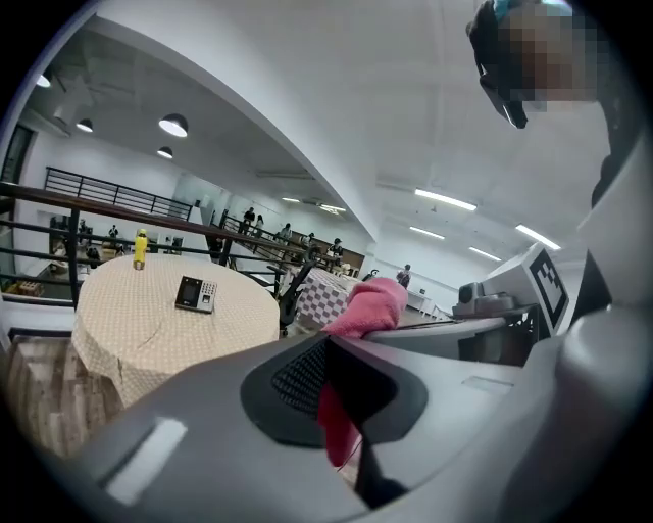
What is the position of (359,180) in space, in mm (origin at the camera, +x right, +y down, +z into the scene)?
(756, -1779, 3196)

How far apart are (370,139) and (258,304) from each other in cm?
352.4

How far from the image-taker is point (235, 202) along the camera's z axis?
6.258 metres

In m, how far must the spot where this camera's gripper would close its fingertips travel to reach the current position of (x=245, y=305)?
0.801

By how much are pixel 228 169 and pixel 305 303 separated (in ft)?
20.731

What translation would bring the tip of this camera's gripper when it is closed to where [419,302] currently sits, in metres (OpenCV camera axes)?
(3.820, 1.721, 5.489)

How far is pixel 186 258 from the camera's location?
980mm

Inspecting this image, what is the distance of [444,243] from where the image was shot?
543.0 cm

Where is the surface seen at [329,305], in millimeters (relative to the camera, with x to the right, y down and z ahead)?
(35, 522, 1684)

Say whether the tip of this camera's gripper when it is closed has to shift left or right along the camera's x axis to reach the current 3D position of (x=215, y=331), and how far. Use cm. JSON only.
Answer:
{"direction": "left", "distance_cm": 43.4}

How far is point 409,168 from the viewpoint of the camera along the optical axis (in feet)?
9.932

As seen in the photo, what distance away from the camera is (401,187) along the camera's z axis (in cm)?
384.8

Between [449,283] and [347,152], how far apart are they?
6.097 meters

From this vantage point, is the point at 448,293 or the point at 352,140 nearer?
the point at 352,140

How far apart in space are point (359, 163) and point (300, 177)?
9.227ft

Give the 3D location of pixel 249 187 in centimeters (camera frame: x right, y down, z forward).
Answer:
(-343.5, -324.1, 614.8)

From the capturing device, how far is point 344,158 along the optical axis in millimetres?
2459

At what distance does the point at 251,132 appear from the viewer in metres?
3.271

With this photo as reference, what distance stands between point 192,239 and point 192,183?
8.031ft

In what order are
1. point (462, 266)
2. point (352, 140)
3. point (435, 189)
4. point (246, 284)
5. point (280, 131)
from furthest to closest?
point (462, 266) → point (435, 189) → point (352, 140) → point (280, 131) → point (246, 284)

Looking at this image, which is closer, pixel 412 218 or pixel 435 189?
pixel 435 189

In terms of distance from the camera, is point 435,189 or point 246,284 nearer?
point 246,284

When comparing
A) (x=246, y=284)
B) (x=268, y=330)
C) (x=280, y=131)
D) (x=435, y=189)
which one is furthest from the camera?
(x=435, y=189)

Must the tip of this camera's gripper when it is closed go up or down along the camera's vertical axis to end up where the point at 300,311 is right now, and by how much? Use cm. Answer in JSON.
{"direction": "down", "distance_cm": 59.5}

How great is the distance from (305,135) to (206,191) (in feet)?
19.762

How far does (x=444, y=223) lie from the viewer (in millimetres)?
4802

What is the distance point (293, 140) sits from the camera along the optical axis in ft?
4.996
